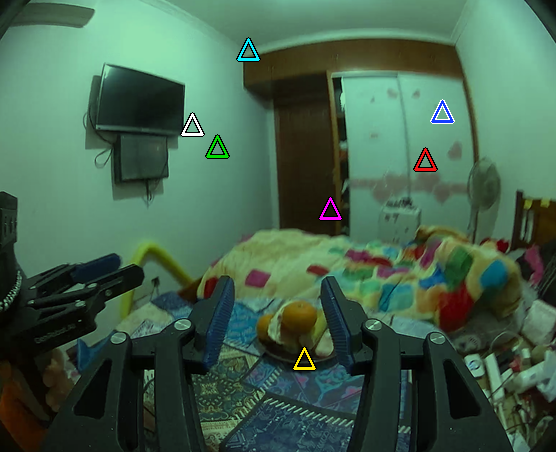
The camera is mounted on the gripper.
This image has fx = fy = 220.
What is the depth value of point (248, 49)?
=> 212 centimeters
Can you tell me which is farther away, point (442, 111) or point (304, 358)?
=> point (442, 111)
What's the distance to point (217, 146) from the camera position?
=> 197 centimeters
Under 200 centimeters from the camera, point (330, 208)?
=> no
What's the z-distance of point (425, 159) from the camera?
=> 173 centimeters
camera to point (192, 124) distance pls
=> 164 centimeters
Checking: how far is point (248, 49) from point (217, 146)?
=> 145 centimeters
